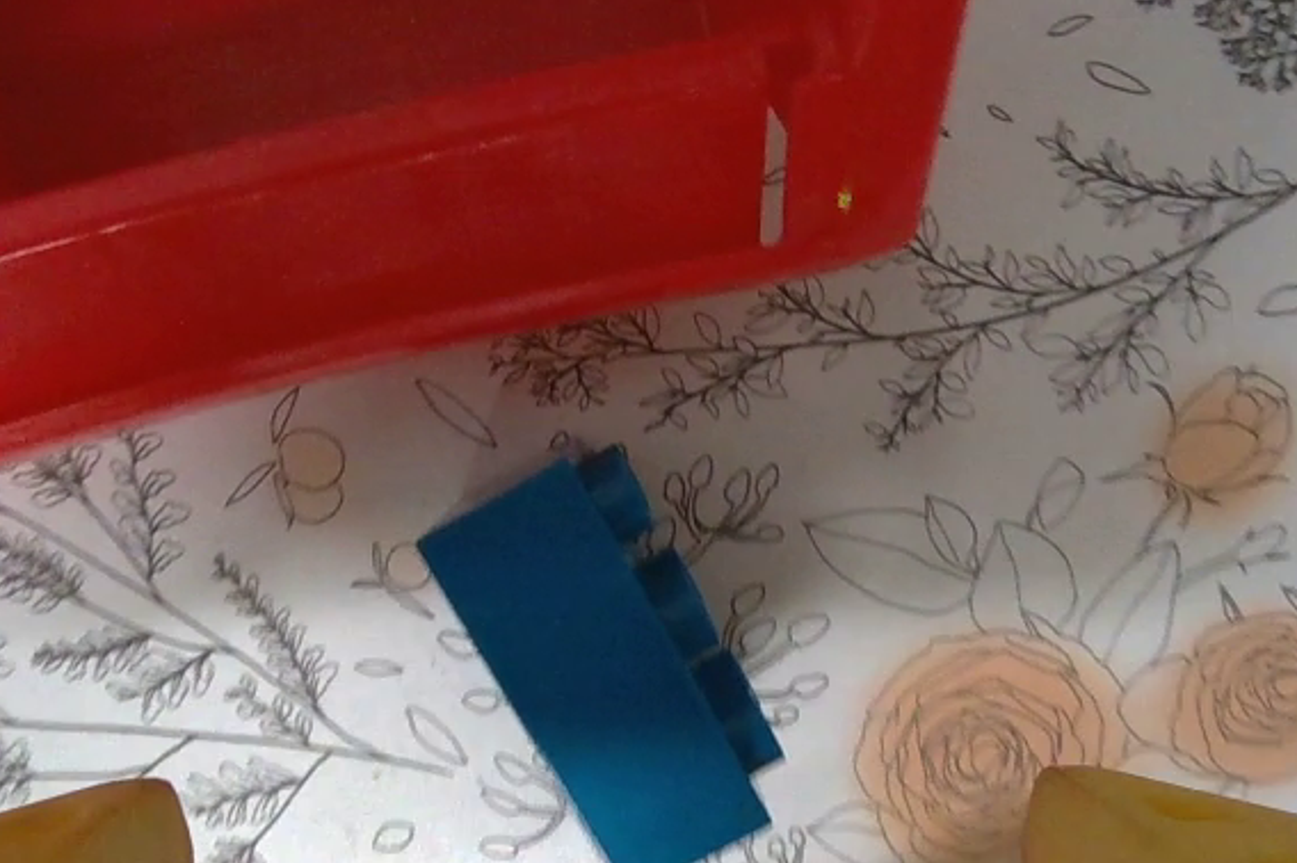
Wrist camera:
How long is the blue lego at (603, 651) from one end to the other? No need to be exact. -> Roughly 5 cm.
What distance is the blue lego at (603, 651) from the camera at? No need to be exact. -> Roughly 10 cm from the viewpoint.
narrower than 3.7 cm, the blue lego at (603, 651)? -> yes
